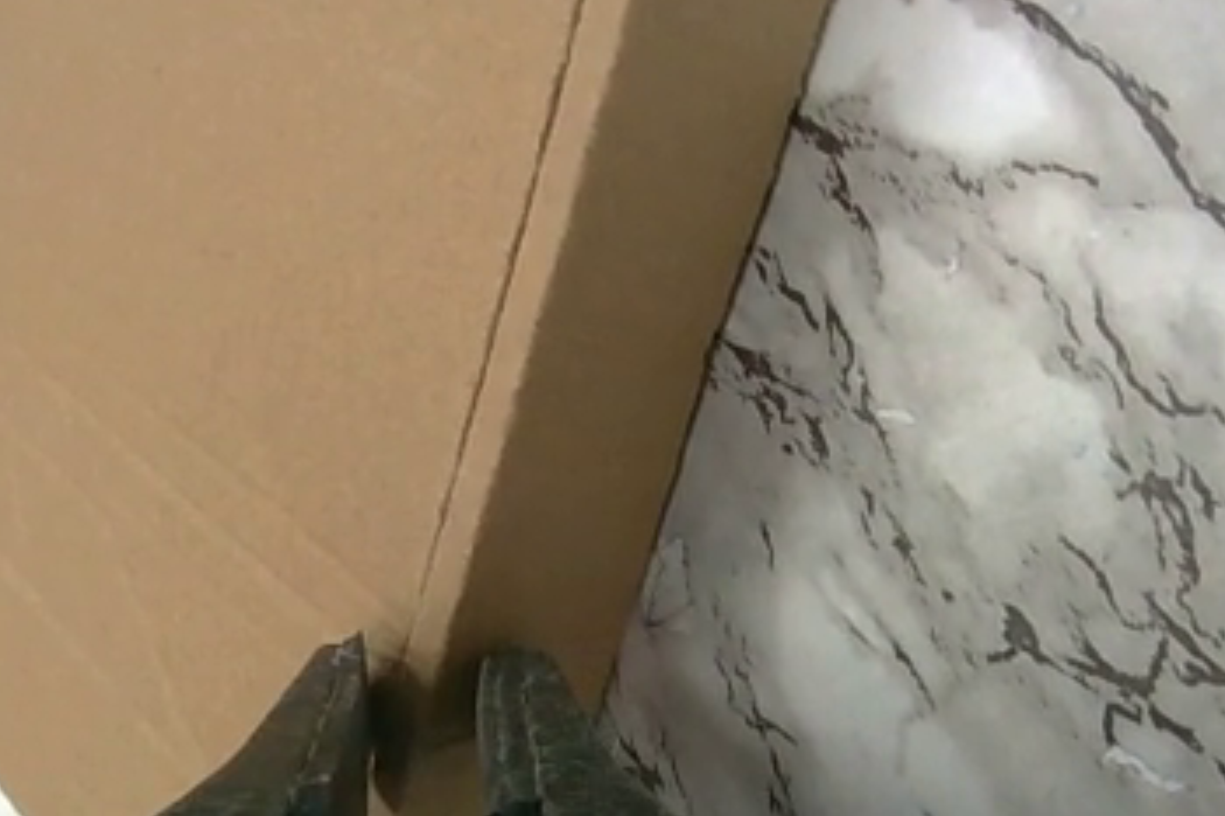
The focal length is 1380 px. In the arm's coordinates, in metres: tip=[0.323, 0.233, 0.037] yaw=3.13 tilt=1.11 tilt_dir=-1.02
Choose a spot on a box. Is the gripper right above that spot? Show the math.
Box: pixel (323, 29)
Spot straight below the gripper: (433, 669)
Gap right in the image ≈ -0.009 m
Gap up in the image ≈ 0.069 m
Image right, in the arm's axes = (cos(yaw), sin(yaw)) = (cos(3.13), sin(3.13)) = (-1.000, 0.012)
Image up, in the arm's axes = (-sin(yaw), cos(yaw)) = (-0.012, -1.000)
Move = gap right * image right + gap up * image up = -0.009 * (-1.000, 0.012) + 0.069 * (-0.012, -1.000) = (0.008, -0.069) m
Goal = tip + move = (0.323, 0.233) + (0.008, -0.069) = (0.331, 0.164) m
Distance to move = sqrt(0.008^2 + (-0.069)^2) = 0.069 m
Lined up (within 0.02 m)? 0.069 >= 0.02, so no
